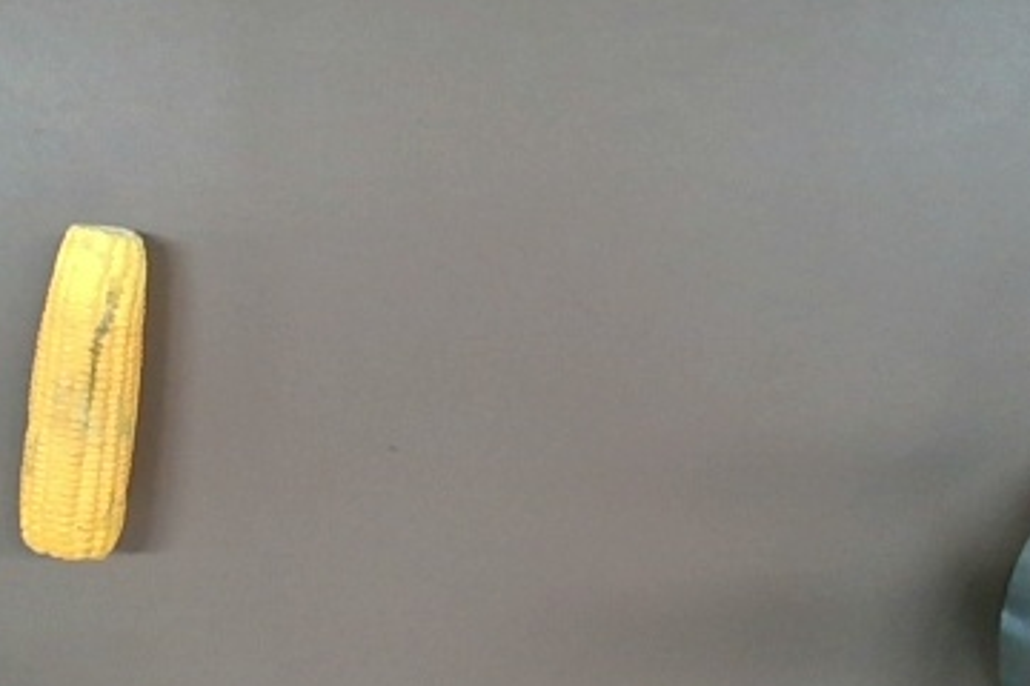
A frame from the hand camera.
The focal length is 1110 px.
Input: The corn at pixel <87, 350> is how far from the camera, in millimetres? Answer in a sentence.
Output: The corn at pixel <87, 350> is at a depth of 489 millimetres.
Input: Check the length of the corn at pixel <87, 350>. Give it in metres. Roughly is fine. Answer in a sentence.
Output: At full length, the corn at pixel <87, 350> measures close to 0.15 metres.
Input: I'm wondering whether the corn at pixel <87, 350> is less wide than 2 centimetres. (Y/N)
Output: N
